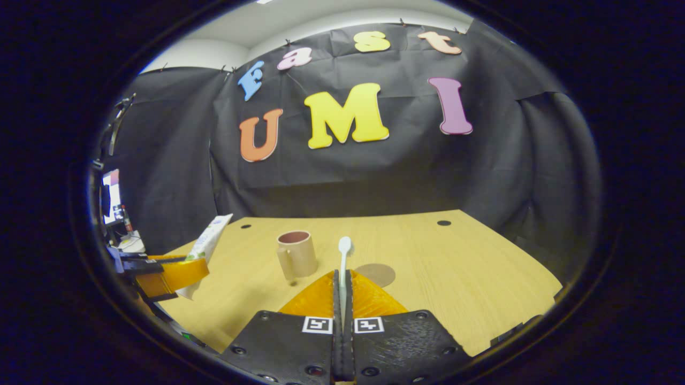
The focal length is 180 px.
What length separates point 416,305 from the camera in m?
0.220

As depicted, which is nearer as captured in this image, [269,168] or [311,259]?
[311,259]

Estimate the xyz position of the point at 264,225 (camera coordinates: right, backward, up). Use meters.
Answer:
(-0.393, -0.768, -0.162)

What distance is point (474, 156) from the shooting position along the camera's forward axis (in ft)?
1.793

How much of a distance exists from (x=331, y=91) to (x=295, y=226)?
0.746m

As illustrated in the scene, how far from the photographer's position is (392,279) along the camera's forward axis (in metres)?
0.307

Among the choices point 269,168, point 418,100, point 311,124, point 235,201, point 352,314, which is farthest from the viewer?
point 235,201

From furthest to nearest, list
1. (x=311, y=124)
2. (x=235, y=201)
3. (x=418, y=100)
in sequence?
(x=235, y=201)
(x=311, y=124)
(x=418, y=100)

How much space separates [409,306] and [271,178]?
854mm

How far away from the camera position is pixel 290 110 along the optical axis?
29.62 inches

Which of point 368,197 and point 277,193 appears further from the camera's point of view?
point 277,193

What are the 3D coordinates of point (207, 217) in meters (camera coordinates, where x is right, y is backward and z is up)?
(-0.941, -0.887, -0.163)

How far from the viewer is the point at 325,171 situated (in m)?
0.759

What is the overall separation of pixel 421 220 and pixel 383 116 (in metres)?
0.508

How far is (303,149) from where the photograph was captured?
2.529ft

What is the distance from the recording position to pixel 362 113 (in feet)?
2.145

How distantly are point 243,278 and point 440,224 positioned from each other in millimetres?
659

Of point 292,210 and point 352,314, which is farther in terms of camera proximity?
point 292,210

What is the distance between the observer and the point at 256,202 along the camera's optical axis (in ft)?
2.968

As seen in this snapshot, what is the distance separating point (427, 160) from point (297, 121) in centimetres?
63.6

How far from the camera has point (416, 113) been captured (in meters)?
0.575

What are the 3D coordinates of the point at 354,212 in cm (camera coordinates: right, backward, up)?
(4.7, -77.8, -8.1)

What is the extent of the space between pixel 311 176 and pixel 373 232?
16.20 inches
